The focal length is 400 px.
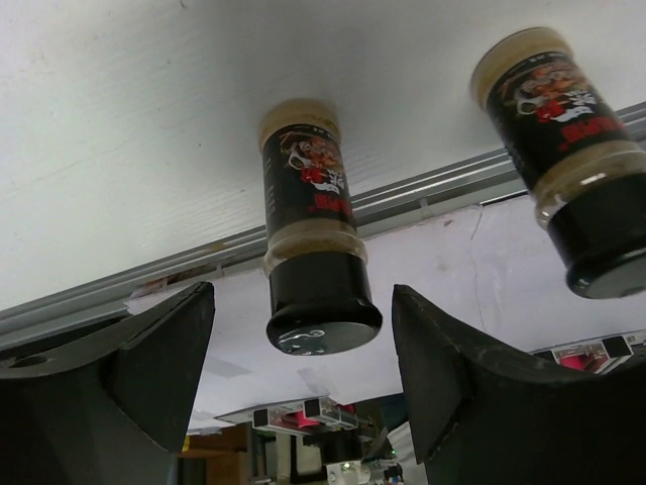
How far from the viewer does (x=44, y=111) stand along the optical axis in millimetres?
166

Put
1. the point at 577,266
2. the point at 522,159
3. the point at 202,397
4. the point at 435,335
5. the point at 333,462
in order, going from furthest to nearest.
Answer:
the point at 333,462, the point at 202,397, the point at 522,159, the point at 577,266, the point at 435,335

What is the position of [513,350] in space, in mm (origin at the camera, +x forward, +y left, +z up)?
(85, -43, -22)

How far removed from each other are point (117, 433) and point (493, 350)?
0.260 ft

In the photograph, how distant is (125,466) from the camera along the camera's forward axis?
0.083 m

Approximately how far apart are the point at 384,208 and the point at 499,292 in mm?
212

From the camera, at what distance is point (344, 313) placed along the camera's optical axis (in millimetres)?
127

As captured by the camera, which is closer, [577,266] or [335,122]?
[577,266]

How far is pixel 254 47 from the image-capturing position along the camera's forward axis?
0.154m

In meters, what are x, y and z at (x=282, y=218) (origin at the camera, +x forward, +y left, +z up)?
(0.150, 0.012, 0.010)

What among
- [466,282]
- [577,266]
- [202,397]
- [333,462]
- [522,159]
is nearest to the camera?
[577,266]

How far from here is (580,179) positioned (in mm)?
125

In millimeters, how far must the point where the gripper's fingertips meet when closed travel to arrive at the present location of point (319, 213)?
30

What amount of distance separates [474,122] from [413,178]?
46 millimetres

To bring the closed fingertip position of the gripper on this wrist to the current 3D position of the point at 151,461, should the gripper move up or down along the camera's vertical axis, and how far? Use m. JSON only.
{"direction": "down", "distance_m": 0.035}

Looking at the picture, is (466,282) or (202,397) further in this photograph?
(202,397)

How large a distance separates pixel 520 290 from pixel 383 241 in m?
0.207

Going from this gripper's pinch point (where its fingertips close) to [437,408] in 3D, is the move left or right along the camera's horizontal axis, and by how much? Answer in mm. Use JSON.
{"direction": "right", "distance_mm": 34}

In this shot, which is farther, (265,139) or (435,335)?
(265,139)

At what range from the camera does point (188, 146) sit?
193mm

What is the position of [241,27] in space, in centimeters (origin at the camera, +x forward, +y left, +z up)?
(14.7, 2.8, 8.2)

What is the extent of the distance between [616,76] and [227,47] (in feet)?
0.596

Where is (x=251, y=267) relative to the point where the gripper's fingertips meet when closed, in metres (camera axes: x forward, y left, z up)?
(0.146, 0.042, 0.001)

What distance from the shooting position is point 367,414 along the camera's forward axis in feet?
3.303

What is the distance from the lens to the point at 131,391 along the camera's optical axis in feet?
0.277

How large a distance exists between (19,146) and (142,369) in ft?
0.496

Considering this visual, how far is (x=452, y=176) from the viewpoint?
0.239 metres
